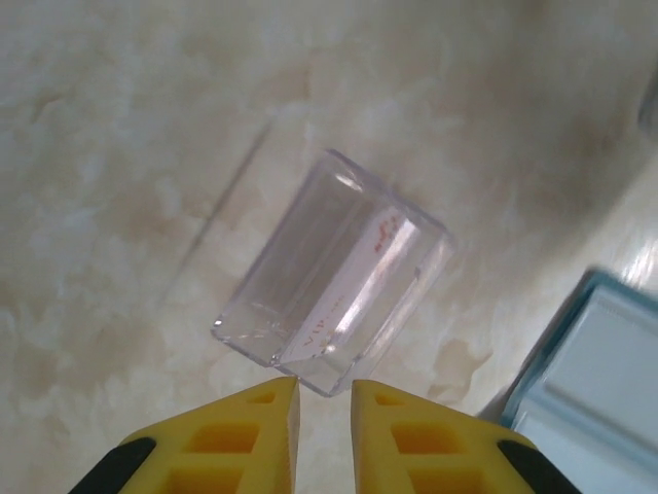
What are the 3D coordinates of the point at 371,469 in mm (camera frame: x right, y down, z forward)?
(8, 34, 62)

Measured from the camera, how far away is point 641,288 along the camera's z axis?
0.22 meters

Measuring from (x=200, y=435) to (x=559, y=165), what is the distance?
233 millimetres

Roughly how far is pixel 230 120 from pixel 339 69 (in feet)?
0.24

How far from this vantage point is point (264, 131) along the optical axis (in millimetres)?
245

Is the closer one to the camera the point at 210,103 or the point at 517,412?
the point at 517,412

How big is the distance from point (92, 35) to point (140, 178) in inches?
3.80

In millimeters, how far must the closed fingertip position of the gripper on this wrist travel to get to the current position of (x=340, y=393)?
163

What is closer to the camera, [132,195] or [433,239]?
[433,239]

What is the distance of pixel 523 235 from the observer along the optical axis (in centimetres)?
22.9

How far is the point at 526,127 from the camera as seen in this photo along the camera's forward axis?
22.6 centimetres

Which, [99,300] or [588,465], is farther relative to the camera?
[99,300]

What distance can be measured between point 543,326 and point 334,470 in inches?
6.02

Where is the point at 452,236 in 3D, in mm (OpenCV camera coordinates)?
(76, -8, 234)

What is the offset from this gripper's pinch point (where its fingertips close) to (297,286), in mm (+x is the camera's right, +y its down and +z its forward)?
(-16, -12, 153)

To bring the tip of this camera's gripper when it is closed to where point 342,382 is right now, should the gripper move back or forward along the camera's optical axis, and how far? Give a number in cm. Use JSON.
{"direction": "forward", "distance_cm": 15.3}

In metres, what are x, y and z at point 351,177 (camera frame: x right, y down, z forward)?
(0.017, -0.043, 0.240)

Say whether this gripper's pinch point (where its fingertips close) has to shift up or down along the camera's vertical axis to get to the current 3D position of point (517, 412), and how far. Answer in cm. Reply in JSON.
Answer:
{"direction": "down", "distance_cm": 5.7}

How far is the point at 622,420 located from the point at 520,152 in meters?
0.16

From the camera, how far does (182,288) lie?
25.7 cm

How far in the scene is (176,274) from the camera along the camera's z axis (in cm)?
25.7

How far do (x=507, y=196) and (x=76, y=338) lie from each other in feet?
0.94

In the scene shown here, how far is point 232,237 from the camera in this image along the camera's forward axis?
25.1cm

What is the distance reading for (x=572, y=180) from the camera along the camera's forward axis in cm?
22.5

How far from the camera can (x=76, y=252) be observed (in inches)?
10.41
